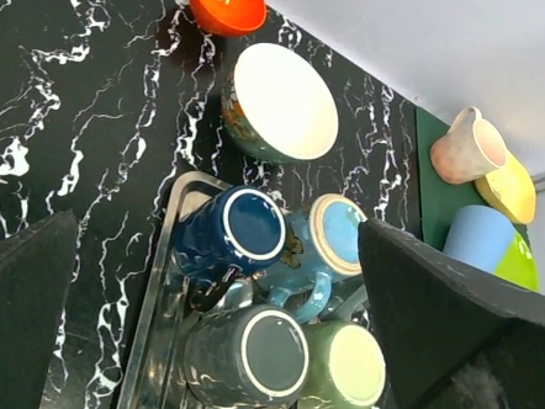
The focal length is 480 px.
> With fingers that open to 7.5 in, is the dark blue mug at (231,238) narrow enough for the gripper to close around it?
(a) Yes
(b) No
(a)
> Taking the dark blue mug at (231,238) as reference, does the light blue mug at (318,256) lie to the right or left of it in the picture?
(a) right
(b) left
(a)
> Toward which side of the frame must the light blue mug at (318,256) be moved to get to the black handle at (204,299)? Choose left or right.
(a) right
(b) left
(b)
